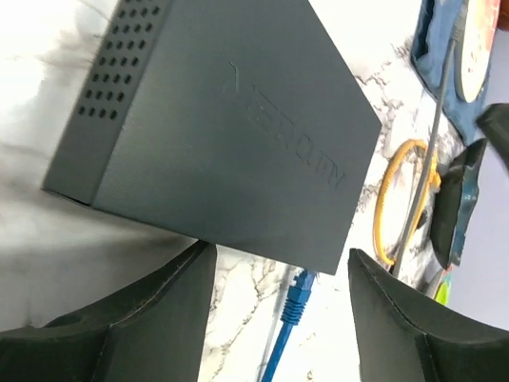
| forward reach from the jaw tips to the plug at [298, 299] | 0.7 inches. |
| left/right shift for the plug at [298, 299] | Right by 0.2 inches. |
